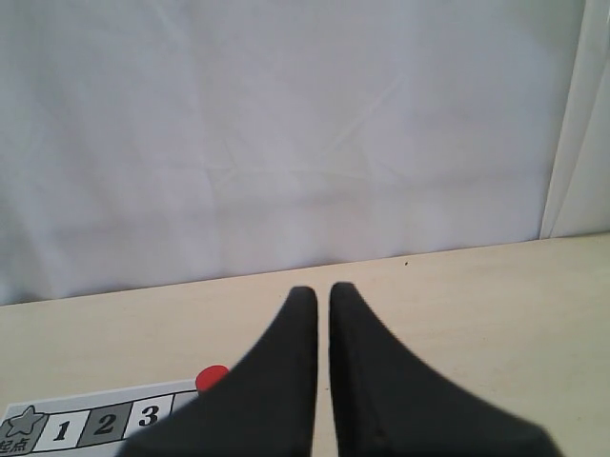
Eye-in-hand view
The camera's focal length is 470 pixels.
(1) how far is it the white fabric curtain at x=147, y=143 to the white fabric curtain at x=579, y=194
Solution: 583 millimeters
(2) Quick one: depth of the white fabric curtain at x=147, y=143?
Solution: 615 millimeters from the camera.
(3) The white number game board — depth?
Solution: Roughly 500 millimeters from the viewpoint.
